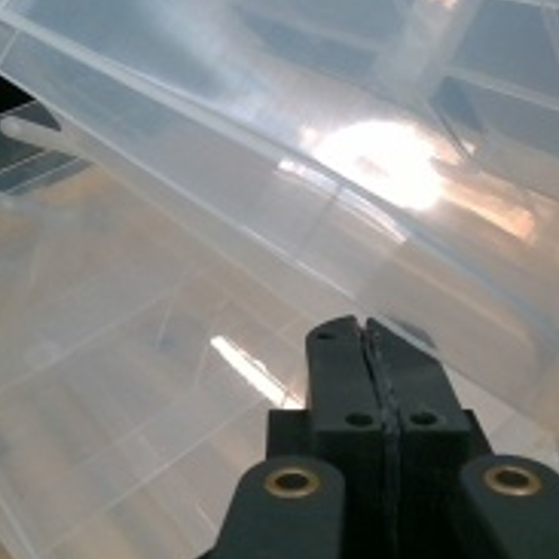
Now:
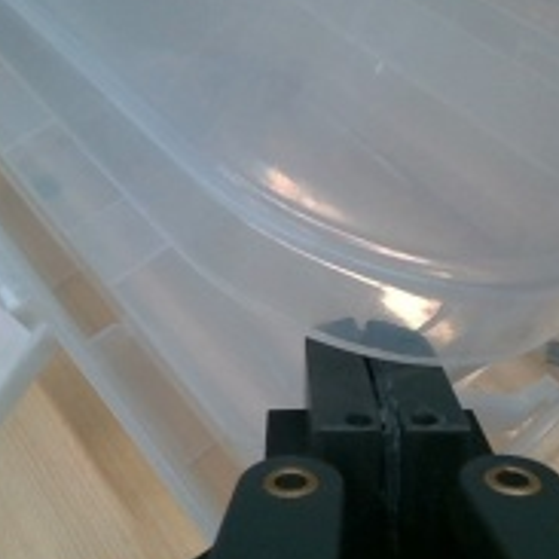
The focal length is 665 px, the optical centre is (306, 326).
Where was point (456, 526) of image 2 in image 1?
on the gripper
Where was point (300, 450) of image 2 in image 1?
on the gripper
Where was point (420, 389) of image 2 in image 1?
on the gripper
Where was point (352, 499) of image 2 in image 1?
on the gripper
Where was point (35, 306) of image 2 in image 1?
out of view
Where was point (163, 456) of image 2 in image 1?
out of view
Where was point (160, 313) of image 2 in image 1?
out of view
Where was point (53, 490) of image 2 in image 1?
out of view
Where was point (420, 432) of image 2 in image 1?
on the gripper
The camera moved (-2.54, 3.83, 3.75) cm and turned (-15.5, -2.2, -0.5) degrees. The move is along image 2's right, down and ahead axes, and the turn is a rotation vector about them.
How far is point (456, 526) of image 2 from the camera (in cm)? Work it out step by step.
Same point in image 1: it moves with the camera, so can't triangulate
Estimated depth ≈ 7.1 cm
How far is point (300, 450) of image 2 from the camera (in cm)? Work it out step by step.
Same point in image 1: it moves with the camera, so can't triangulate
Estimated depth ≈ 8.7 cm
